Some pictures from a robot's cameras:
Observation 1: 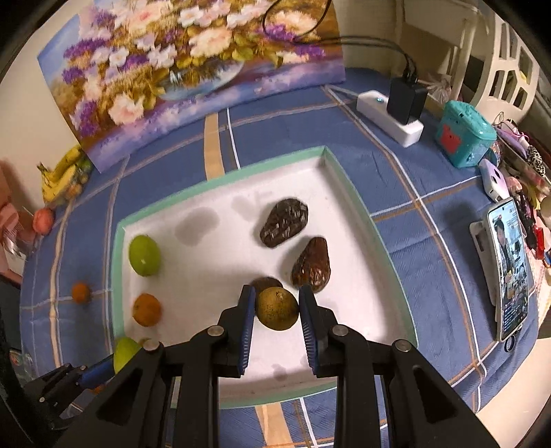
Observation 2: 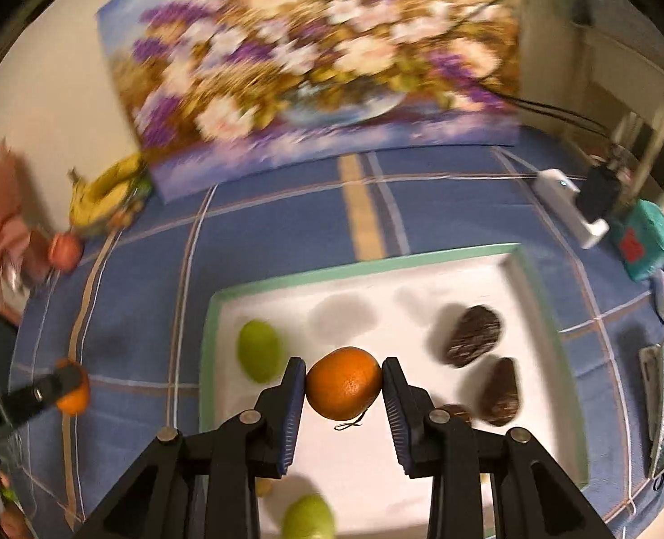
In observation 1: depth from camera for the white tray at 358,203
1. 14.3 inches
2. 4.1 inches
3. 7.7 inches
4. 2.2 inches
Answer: 3
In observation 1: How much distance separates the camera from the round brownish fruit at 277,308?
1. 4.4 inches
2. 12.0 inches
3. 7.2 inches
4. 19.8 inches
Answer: 1
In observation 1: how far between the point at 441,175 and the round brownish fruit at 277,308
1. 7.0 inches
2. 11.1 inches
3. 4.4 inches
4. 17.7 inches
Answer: 2
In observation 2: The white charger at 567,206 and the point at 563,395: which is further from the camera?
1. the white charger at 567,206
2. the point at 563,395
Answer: 1
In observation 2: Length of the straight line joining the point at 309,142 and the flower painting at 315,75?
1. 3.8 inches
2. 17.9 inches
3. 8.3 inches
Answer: 1
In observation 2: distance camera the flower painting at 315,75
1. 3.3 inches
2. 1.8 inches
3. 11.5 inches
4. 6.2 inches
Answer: 3
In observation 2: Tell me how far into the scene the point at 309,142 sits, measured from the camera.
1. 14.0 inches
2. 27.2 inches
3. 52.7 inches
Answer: 1
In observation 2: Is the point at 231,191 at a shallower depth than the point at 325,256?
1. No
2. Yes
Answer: 1
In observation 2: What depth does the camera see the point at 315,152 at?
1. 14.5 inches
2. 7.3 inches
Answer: 1
